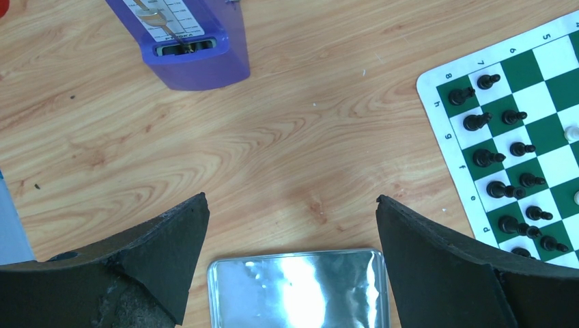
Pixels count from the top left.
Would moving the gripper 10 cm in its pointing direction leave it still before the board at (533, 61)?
yes
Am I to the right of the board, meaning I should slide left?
no
